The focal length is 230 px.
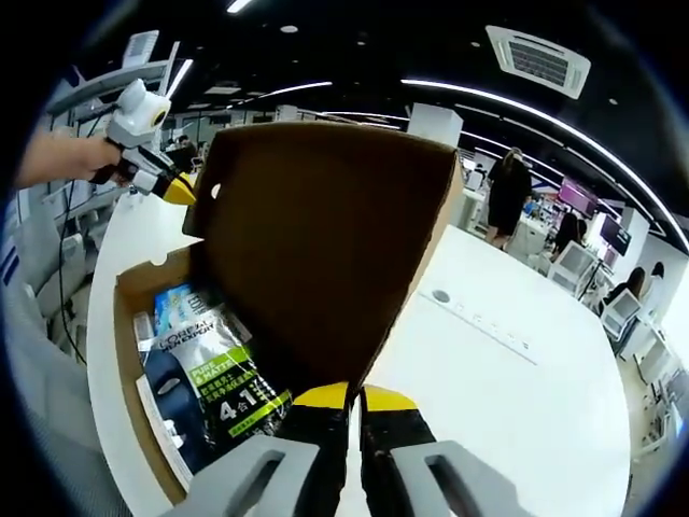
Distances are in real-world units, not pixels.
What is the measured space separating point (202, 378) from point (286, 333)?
3.40 inches

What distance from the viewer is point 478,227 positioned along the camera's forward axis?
8.730 feet

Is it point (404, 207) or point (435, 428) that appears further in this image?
point (435, 428)

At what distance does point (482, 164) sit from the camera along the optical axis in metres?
5.12

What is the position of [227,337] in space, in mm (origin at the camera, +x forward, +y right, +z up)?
(188, -120, -58)

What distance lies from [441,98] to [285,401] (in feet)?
18.82

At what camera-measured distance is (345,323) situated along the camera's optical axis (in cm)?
14.4

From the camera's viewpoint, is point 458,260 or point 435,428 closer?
point 435,428

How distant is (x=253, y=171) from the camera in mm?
194

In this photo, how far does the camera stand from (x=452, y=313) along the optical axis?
0.40 meters

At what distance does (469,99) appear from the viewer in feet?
10.43

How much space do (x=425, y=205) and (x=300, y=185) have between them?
0.315 ft

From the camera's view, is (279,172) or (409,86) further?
(409,86)

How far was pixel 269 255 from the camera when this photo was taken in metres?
0.18

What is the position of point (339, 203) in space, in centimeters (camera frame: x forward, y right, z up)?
(13.8, -0.9, 4.6)

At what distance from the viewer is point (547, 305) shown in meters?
0.51

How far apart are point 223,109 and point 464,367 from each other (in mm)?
7352

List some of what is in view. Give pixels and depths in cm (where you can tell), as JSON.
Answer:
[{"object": "open shoe box", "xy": [135, 279]}, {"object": "packet", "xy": [221, 377], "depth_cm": 15.3}]
